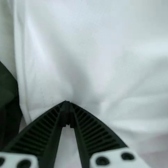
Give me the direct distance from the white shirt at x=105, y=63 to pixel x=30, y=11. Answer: 0.065 metres.
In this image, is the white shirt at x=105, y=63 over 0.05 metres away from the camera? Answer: Yep.
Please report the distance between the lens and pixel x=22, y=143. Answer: 0.084 metres.
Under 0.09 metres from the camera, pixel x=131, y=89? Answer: Nope.
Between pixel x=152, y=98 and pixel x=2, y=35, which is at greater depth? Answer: Pixel x=152, y=98.
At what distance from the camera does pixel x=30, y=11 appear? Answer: 0.106 metres.
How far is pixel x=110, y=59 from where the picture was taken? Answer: 0.125 metres.
